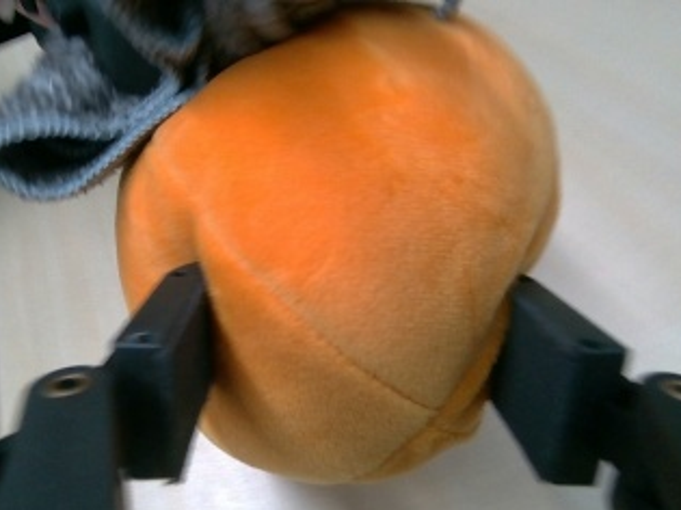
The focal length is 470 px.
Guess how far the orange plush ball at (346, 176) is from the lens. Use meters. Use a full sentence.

The distance from the camera to the orange plush ball at (346, 176) is 0.073 meters.

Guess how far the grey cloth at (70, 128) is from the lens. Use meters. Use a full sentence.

The distance from the camera to the grey cloth at (70, 128) is 0.101 meters.

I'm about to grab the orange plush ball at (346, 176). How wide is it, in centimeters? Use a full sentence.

For the orange plush ball at (346, 176), the width is 7.0 centimeters.

